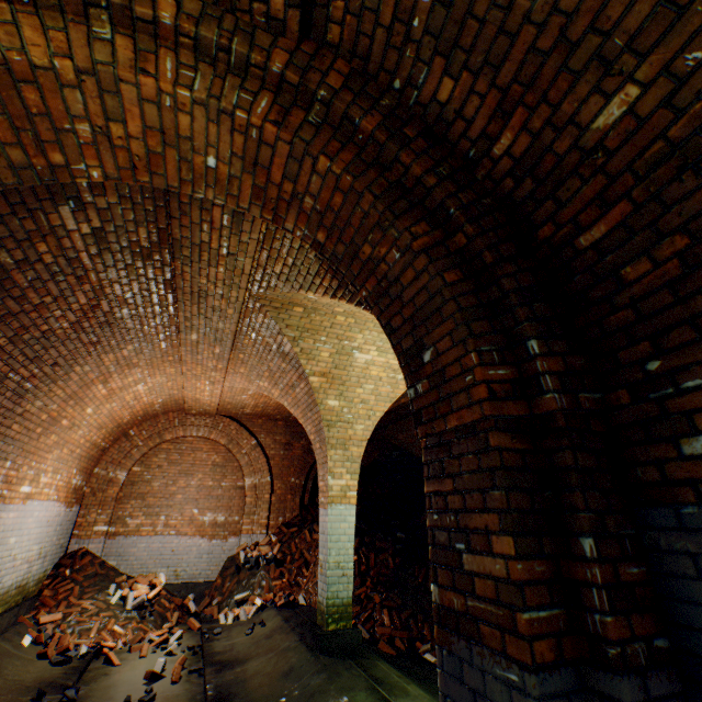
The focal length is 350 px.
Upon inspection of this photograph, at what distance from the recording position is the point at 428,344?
222 centimetres

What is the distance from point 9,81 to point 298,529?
401 inches

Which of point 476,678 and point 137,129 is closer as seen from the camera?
point 476,678

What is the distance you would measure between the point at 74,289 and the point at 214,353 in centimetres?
250

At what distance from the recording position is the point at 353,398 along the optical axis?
6016mm

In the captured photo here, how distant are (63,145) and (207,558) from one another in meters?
10.2

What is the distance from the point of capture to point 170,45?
1874 millimetres

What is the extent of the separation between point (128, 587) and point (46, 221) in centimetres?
806

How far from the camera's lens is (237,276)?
414cm

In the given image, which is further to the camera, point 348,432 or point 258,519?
point 258,519

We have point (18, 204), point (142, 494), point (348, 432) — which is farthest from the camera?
point (142, 494)

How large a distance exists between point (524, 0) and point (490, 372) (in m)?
1.76

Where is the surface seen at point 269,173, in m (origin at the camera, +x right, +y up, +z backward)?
(-0.52, 1.13, -2.23)

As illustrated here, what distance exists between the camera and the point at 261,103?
2.00 metres

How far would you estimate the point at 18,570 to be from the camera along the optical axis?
591 centimetres

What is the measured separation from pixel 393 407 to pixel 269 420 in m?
4.19

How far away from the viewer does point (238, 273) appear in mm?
4086

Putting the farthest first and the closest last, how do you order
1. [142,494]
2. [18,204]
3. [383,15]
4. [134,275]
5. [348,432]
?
[142,494] → [348,432] → [134,275] → [18,204] → [383,15]

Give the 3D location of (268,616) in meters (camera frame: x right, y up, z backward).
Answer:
(-1.60, -5.12, -6.76)

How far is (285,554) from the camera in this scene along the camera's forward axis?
29.1 ft

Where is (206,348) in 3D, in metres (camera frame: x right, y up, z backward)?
(-2.45, 0.05, -5.96)

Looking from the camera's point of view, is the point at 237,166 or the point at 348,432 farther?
the point at 348,432

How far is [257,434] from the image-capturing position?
35.2 ft
